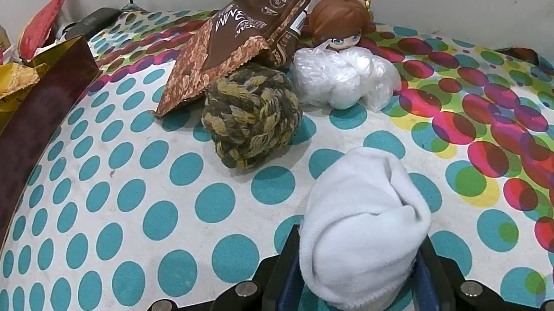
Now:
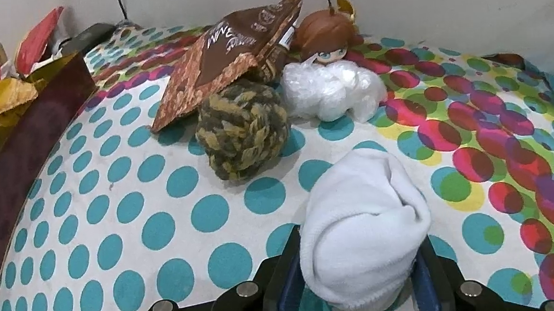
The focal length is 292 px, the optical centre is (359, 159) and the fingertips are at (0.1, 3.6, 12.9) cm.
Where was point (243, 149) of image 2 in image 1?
[252, 136]
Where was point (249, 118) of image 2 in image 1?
[259, 103]
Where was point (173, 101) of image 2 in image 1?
[178, 85]
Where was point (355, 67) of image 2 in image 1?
[370, 55]
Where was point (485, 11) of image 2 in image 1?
[500, 3]
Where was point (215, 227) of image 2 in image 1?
[221, 217]
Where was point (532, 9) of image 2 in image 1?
[548, 4]
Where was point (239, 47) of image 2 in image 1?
[249, 29]
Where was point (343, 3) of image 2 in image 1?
out of view
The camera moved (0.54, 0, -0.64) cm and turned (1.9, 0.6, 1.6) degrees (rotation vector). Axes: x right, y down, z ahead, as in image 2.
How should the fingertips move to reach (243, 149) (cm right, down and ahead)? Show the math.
Match in image 1: (252, 136)
Lens distortion: small
Without the rotation = (252, 136) rotated by (-1.9, -0.6, -1.6) degrees = (248, 149)
Parallax in x = 248 − 243 = 5 px, too small to triangulate
Depth by eye ≈ 13.9 cm
Right of the camera ≈ -5.8 cm
Down from the camera ≈ -0.5 cm
Offset = (right, down, depth) − fingertips = (-5.8, -0.5, 13.9) − (0.1, 3.6, 12.9) = (-5.9, -4.1, 1.0) cm
Would the fingertips close on that exact spot? no
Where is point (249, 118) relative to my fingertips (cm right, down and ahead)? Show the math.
Match in image 1: (259, 103)
Lens distortion: small
Without the rotation = (259, 103) rotated by (-1.9, -0.6, -1.6) degrees = (255, 116)
Parallax in x = 255 − 249 = 6 px, too small to triangulate
Depth by eye ≈ 13.8 cm
Right of the camera ≈ -5.5 cm
Down from the camera ≈ -2.1 cm
Offset = (right, down, depth) − fingertips = (-5.5, -2.1, 13.8) − (0.1, 3.6, 12.9) = (-5.6, -5.7, 0.9) cm
Would the fingertips close on that exact spot? no
